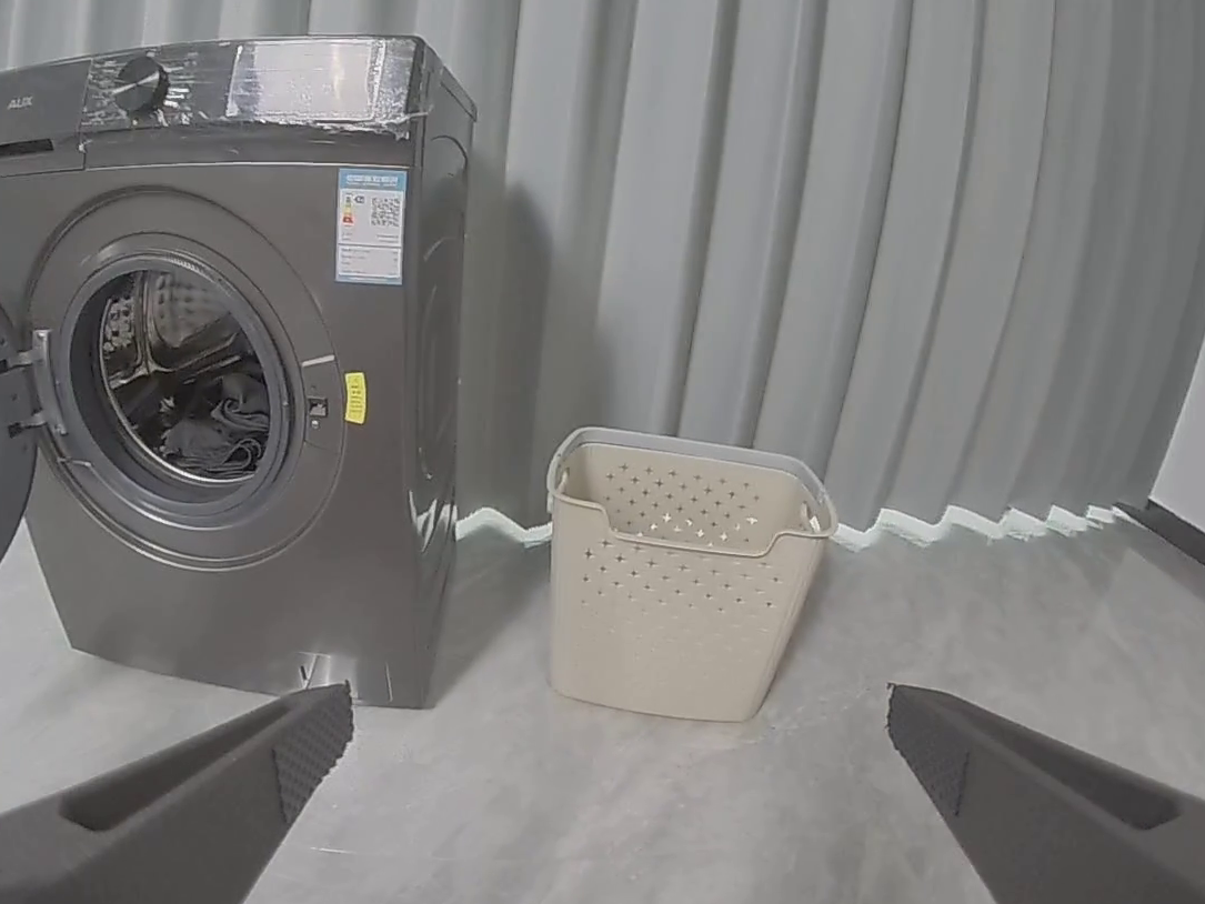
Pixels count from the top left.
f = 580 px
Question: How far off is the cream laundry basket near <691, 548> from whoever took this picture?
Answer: The cream laundry basket near <691, 548> sits about 69.9 centimetres away.

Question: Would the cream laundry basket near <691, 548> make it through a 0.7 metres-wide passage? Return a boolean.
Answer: True

